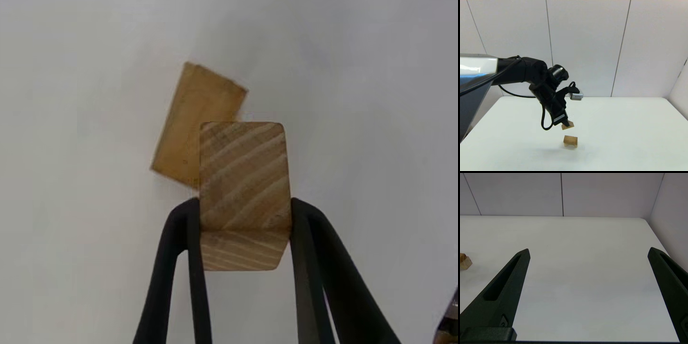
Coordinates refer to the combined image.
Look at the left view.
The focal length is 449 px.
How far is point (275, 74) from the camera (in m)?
0.267
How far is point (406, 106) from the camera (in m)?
0.277
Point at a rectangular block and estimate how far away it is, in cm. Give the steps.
Location: (243, 186)
Edge pixels: (198, 197), (290, 195)
Span in the image = sqrt((290 - 198)**2 + (197 - 195)**2) = 92 px
Real span ~ 2.5 cm
Distance = focal length * real span / span in the image = 449 * 2.5 / 92 = 12.2 cm
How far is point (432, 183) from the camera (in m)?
0.293
